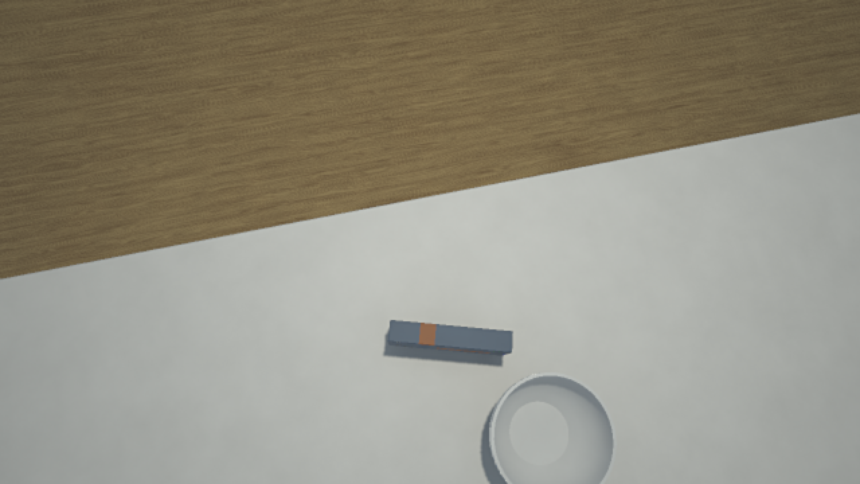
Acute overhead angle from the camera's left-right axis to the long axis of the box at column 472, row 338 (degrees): 5°
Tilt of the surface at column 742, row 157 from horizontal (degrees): 0°
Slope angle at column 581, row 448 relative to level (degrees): 48°
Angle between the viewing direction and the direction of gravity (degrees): 16°
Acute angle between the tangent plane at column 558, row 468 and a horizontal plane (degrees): 42°
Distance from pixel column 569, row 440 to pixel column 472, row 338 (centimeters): 16.7 cm
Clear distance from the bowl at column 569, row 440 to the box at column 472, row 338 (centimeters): 2.9 cm
